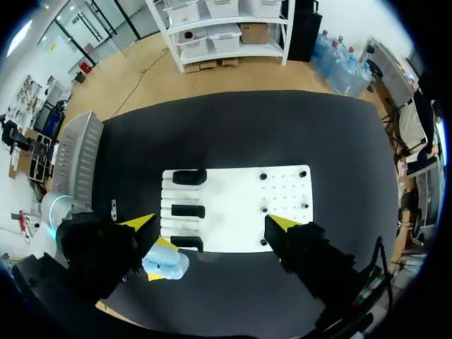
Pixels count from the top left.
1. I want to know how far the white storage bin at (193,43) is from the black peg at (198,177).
142.0cm
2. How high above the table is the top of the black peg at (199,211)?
3.8cm
